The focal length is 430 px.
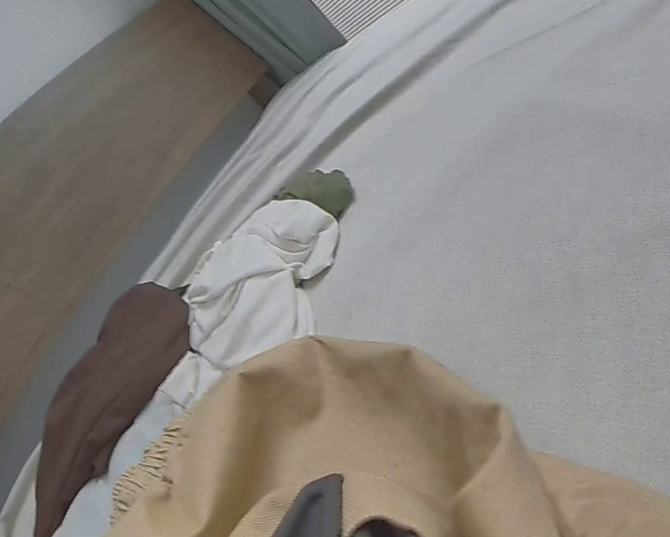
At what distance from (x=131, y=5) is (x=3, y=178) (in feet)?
2.385

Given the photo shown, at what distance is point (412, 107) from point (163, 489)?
439mm

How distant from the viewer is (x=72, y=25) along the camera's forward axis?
0.999 meters

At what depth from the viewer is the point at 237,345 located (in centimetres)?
34.3

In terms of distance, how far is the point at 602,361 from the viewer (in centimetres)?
16.0

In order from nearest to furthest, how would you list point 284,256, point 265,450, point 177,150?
point 265,450 → point 284,256 → point 177,150

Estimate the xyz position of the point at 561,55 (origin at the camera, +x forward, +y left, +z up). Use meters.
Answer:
(0.316, -0.191, 0.179)

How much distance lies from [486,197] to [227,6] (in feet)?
3.949

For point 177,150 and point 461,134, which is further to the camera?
point 177,150

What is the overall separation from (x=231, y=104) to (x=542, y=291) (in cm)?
117.5

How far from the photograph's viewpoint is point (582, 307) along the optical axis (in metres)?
0.182

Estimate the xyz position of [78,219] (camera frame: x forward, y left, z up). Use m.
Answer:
(0.860, 0.561, 0.104)

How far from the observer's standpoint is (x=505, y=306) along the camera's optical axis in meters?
0.217

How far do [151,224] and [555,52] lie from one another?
93.9 cm

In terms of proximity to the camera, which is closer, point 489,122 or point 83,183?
point 489,122

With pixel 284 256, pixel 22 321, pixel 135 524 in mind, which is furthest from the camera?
pixel 22 321

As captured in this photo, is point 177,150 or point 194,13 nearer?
point 177,150

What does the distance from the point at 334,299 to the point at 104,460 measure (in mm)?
285

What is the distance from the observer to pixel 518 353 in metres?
0.194

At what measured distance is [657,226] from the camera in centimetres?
17.3

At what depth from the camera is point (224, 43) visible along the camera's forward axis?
122.4 cm

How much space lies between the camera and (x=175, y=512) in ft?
0.552

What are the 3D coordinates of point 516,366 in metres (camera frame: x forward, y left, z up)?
(0.191, -0.085, -0.046)
